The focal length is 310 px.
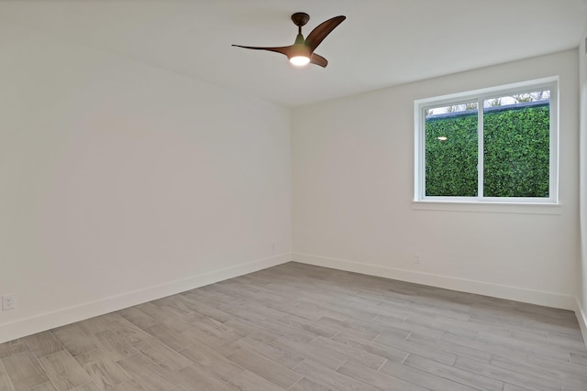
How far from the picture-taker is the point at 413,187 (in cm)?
394

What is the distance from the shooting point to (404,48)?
9.56 feet

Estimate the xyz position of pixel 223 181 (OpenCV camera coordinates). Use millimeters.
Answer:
(-913, -179, 4094)

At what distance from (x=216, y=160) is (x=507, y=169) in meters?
3.38

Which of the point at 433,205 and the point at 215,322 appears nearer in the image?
the point at 215,322

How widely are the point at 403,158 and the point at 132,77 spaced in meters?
3.22

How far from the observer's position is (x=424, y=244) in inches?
152

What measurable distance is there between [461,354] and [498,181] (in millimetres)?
2130

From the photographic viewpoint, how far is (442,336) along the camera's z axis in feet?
8.18

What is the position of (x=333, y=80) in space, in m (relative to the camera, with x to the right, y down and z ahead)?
(0.48, -1.39, 3.78)

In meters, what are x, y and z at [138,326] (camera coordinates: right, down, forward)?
(-1.33, 1.12, 2.69)

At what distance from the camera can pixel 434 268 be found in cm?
378

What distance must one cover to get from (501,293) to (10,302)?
4507 millimetres

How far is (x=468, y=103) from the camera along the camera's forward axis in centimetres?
373

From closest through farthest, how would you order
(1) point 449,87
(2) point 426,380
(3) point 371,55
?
(2) point 426,380 → (3) point 371,55 → (1) point 449,87

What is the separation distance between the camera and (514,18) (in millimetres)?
2422

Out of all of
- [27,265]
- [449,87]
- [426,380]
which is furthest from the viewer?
[449,87]

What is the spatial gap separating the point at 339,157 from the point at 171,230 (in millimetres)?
2497

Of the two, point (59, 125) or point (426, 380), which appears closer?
point (426, 380)

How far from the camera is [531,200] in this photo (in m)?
3.31

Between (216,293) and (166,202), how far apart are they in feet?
3.82

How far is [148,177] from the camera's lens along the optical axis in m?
3.32

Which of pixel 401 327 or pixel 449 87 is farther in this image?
pixel 449 87
